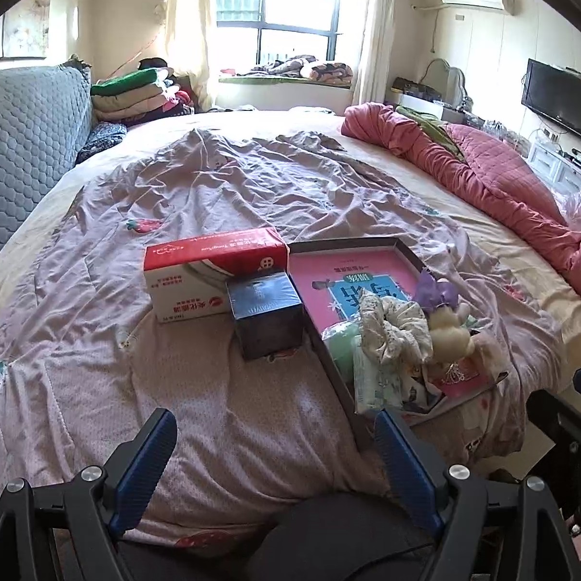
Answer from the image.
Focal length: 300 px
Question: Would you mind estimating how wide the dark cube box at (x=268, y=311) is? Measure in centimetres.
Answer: 7.3 centimeters

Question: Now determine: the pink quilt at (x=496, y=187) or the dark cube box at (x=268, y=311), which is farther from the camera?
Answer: the pink quilt

